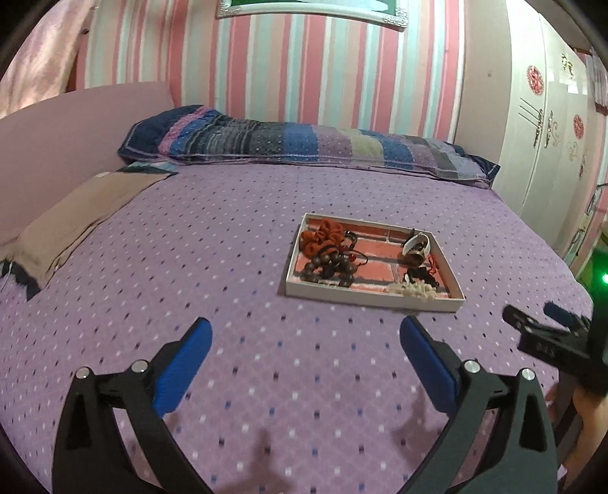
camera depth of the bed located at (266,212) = 63 cm
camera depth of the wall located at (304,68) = 127 cm
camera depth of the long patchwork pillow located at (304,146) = 102 cm
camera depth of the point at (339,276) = 43 cm
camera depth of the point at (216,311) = 35 cm
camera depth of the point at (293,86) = 135 cm
